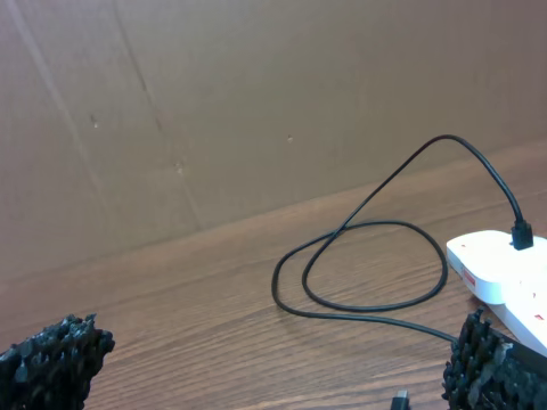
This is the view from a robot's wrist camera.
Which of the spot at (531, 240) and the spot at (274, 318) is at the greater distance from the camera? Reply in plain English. The spot at (274, 318).
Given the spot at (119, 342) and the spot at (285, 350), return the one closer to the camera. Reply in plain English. The spot at (285, 350) is closer to the camera.
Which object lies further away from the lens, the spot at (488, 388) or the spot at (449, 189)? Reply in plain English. The farther one is the spot at (449, 189).
